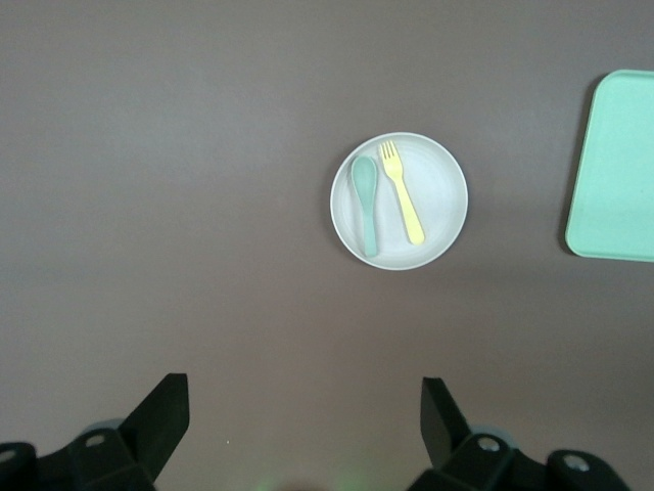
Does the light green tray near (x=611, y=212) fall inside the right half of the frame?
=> yes
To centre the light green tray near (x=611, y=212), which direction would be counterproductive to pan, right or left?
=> left
